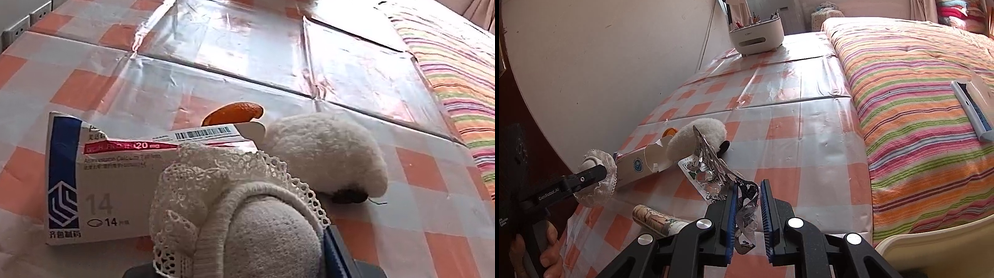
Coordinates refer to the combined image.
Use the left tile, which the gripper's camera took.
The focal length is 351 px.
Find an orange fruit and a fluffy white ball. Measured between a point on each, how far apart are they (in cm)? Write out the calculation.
Orange fruit: pixel (234, 113), depth ≈ 25.7 cm
Fluffy white ball: pixel (328, 153), depth ≈ 24.4 cm
Gap across the image ≈ 7.3 cm
Depth gap = 25.7 − 24.4 = 1.3 cm
Straight-line distance = √(gap across the image² + depth gap²) = √(7.3² + 1.3²) = 7.4 cm
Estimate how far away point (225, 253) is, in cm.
9.0
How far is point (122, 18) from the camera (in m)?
0.40
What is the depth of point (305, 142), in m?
0.24
